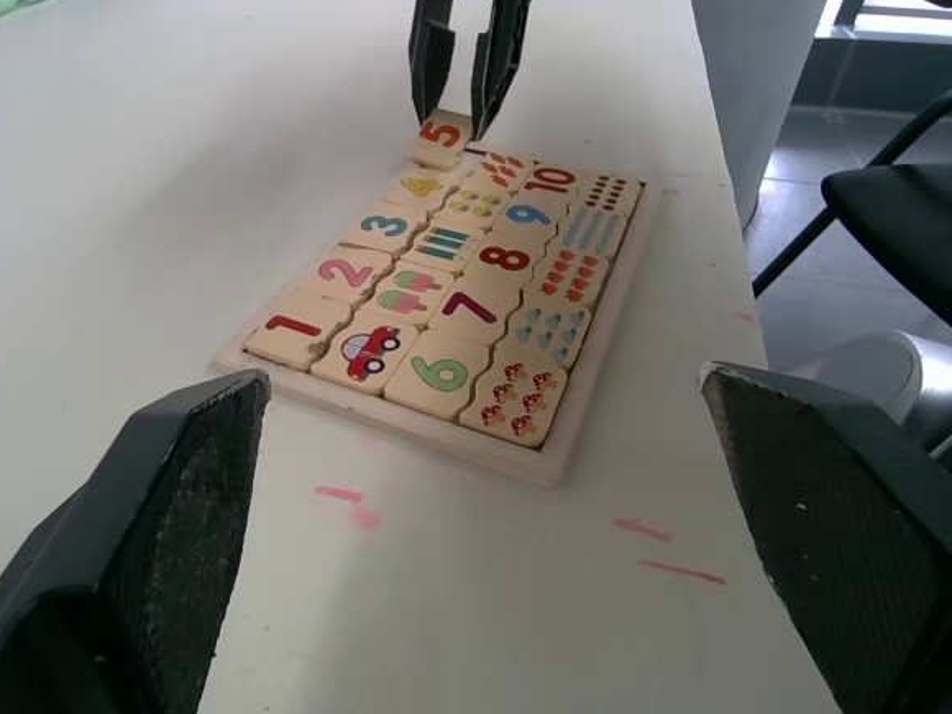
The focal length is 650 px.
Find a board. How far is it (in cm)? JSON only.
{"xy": [468, 347], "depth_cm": 23.6}
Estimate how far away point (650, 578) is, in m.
0.175
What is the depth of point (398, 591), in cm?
17.2
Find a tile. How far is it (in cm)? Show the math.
Location: (432, 383)
Edges: (403, 362), (473, 385)
Size in the image = √((473 − 403)² + (385 − 362)²) = 74 px
Physical size ≈ 2.6 cm
Distance = focal length × physical size ÷ size in the image = 650 × 2.6 ÷ 74 = 22.8 cm
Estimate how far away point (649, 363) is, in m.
0.236
